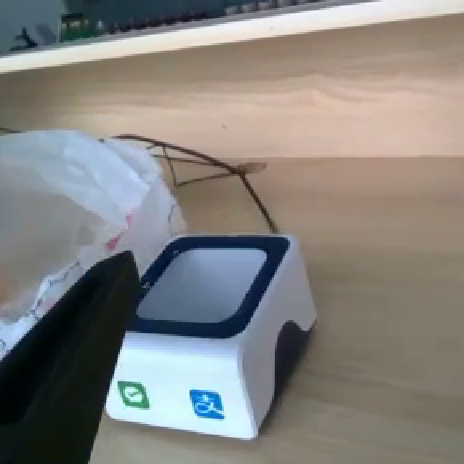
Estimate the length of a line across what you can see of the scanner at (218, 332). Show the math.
Real size ≈ 12.4 cm
Edges: (190, 431), (247, 234)
Size in pixels = √((247 − 190)² + (431 − 234)²) = 205 px
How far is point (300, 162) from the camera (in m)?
0.678
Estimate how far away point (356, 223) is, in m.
0.501
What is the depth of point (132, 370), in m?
0.278
